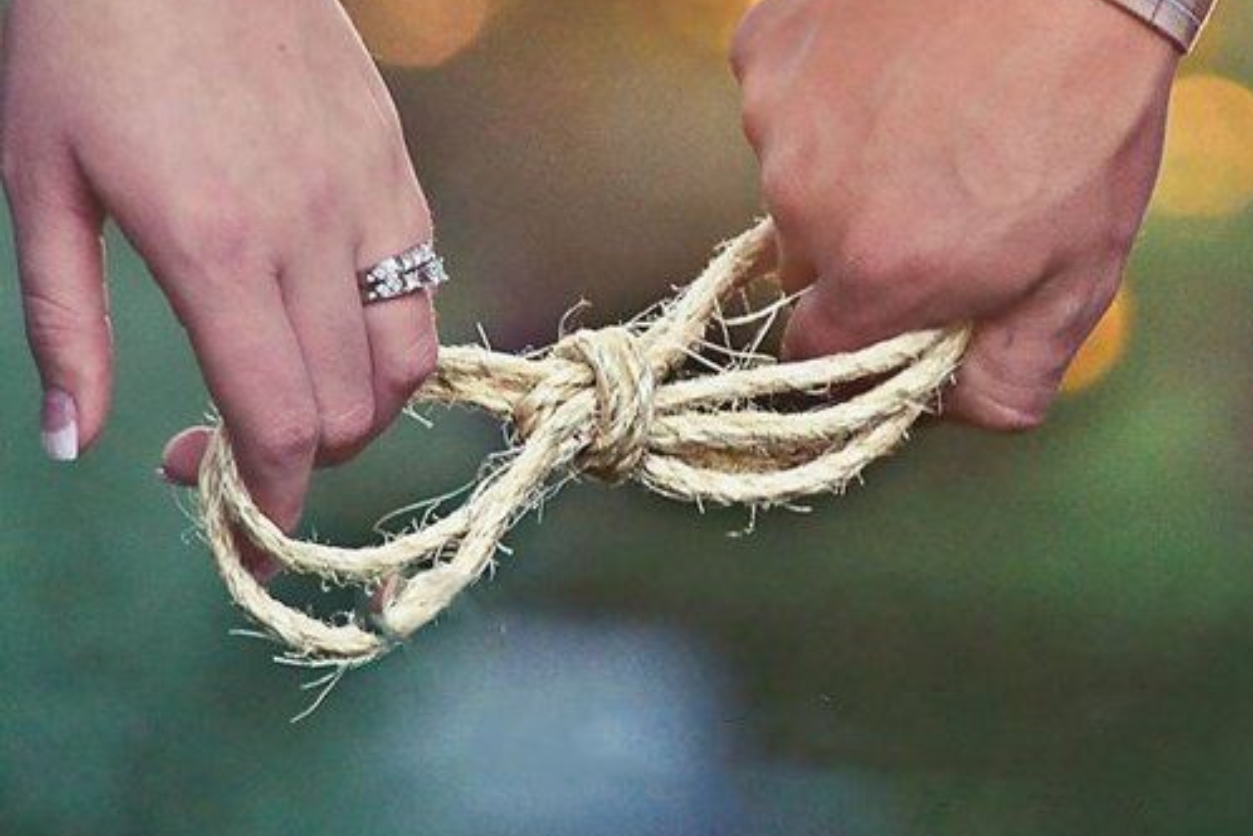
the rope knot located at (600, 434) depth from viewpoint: 78.3 cm
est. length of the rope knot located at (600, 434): 16.5 cm
